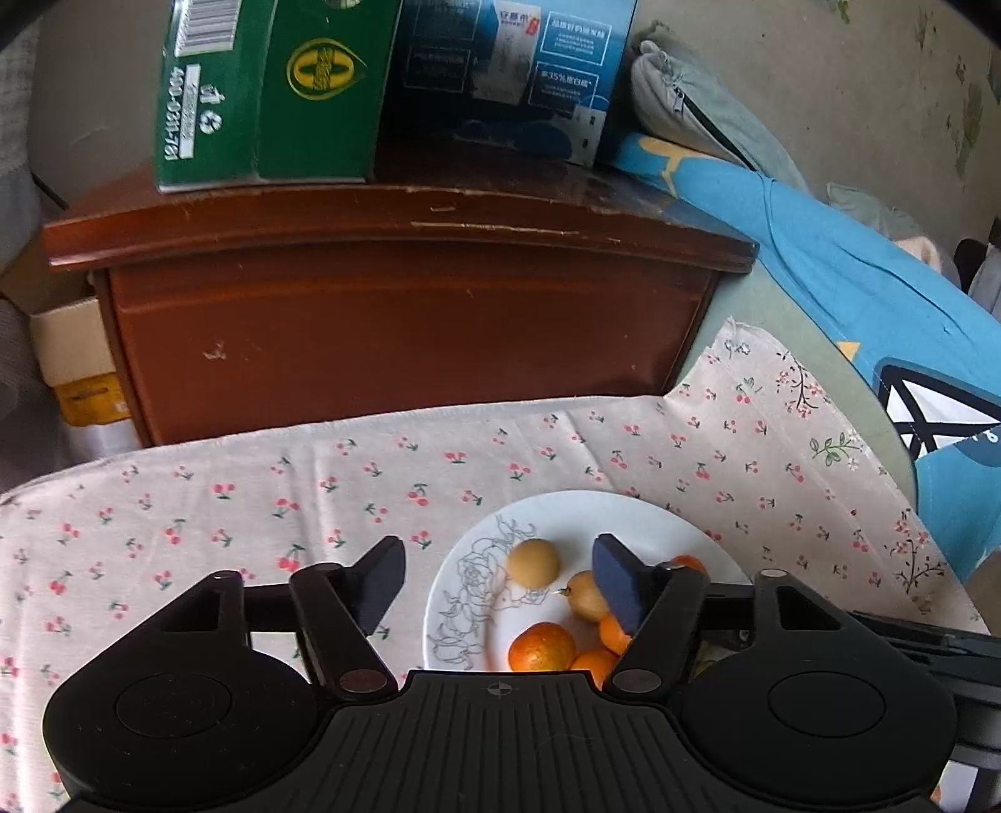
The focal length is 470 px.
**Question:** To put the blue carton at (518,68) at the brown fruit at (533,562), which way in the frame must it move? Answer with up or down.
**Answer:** down

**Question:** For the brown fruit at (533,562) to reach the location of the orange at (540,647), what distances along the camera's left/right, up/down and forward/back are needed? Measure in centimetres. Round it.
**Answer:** right by 0 cm, then down by 3 cm, then back by 4 cm

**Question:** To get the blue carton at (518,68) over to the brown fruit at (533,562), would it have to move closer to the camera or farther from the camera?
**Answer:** closer

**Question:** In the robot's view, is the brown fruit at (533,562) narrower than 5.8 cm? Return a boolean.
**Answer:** true

